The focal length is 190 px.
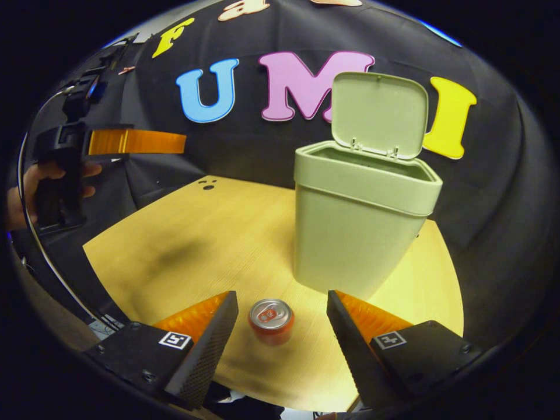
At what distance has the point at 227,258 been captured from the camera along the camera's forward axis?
41.3 cm

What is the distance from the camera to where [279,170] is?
2.299ft

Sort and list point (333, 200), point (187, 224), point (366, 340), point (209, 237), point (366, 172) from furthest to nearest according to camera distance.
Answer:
point (187, 224) > point (209, 237) > point (333, 200) > point (366, 172) > point (366, 340)

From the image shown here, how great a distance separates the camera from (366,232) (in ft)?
0.689

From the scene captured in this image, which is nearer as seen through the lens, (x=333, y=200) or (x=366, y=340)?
(x=366, y=340)

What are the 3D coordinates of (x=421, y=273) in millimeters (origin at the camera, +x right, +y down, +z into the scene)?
(342, 169, 330)

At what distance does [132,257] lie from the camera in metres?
0.387

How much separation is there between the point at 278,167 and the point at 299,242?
46.7 centimetres

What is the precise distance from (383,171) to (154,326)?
0.764ft

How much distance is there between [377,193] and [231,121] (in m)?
0.614

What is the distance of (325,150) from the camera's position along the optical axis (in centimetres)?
33.8

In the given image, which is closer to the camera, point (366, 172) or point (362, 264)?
point (366, 172)

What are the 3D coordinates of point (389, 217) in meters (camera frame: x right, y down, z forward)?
(0.121, 0.009, 0.182)

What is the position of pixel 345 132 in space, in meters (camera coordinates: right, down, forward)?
(0.133, -0.182, 0.340)

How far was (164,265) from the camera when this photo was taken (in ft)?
1.244

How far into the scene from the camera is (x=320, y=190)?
221 mm

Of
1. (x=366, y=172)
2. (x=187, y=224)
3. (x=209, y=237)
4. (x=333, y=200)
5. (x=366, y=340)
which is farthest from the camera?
(x=187, y=224)

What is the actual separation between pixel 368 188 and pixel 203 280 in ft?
1.193

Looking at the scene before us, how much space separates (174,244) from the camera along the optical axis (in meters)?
0.454

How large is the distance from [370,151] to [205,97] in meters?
0.612

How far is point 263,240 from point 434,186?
406 mm

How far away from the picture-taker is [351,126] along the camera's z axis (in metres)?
0.325

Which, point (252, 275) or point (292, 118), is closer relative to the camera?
point (252, 275)
